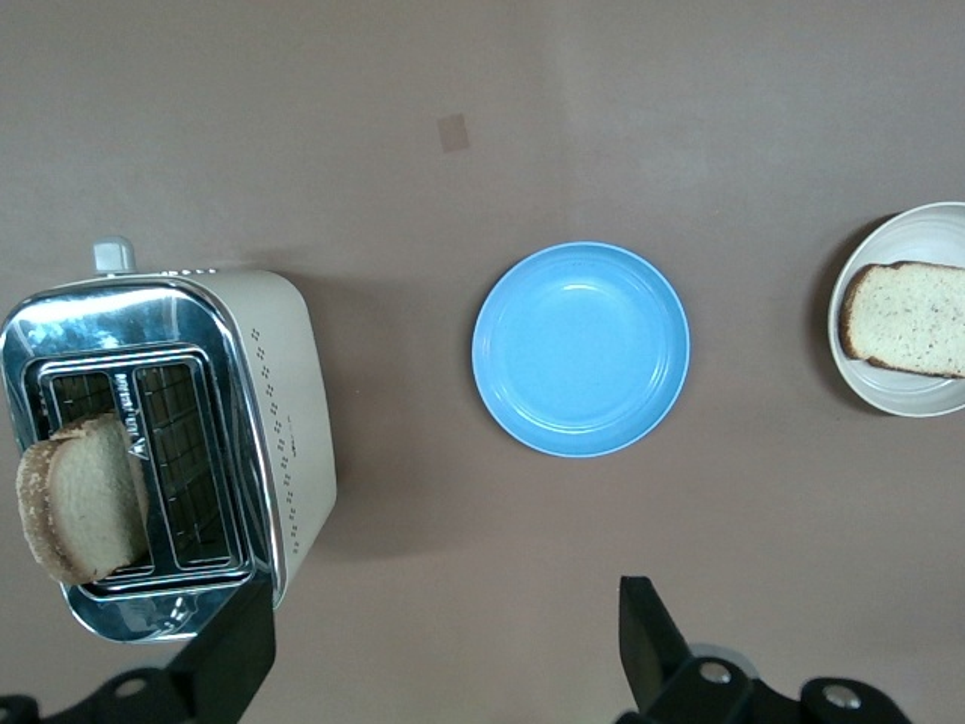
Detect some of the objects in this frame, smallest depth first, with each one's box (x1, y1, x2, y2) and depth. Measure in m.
1. bread slice: [17, 413, 148, 585]; 0.354 m
2. white chrome toaster: [0, 238, 336, 643]; 0.366 m
3. white plate: [828, 202, 965, 416]; 0.535 m
4. bread slice: [840, 261, 965, 377]; 0.540 m
5. blue plate: [472, 241, 691, 457]; 0.547 m

